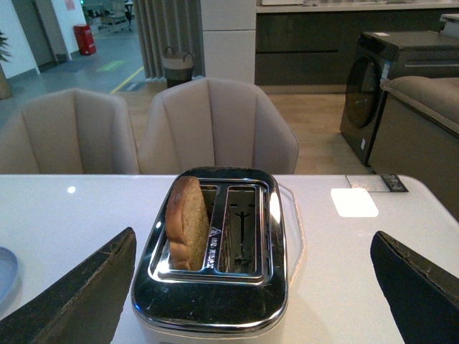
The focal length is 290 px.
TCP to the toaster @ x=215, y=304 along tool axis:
85 millimeters.
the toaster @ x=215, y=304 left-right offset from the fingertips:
21 millimeters to the left.
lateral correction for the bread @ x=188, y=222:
Left.
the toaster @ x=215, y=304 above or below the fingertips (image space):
Below.
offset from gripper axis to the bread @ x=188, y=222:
53 millimeters to the left, then 129 millimeters down.
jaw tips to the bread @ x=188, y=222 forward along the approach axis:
166 millimeters.
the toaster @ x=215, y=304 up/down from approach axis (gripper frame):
156 millimeters down.
